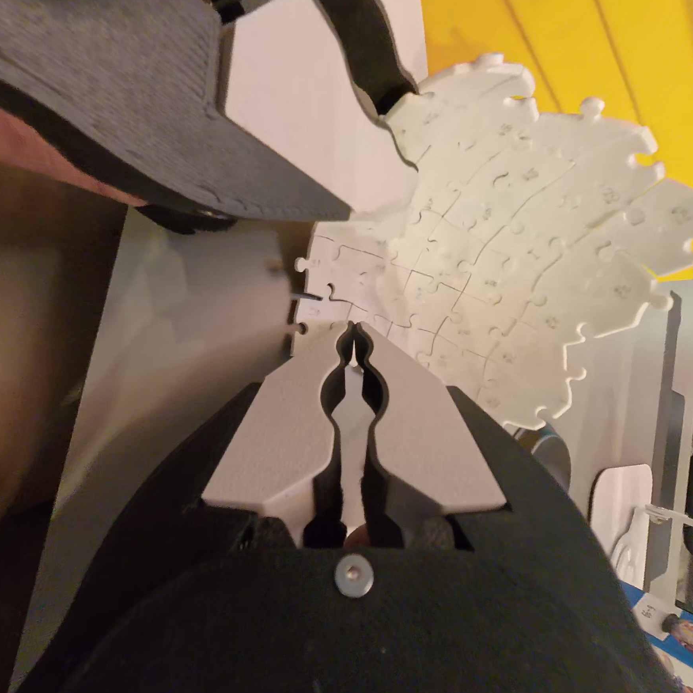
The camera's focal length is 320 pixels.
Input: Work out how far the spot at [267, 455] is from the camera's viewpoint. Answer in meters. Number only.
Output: 0.073
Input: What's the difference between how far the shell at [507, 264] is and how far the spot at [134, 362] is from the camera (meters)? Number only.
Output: 0.027
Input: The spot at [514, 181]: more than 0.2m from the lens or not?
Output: no
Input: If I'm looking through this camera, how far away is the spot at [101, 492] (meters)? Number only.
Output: 0.105
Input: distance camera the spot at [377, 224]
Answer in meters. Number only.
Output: 0.137
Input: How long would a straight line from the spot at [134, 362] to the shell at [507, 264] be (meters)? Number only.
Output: 0.150
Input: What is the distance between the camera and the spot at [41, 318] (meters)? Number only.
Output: 0.111
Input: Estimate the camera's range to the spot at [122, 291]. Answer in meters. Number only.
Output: 0.109
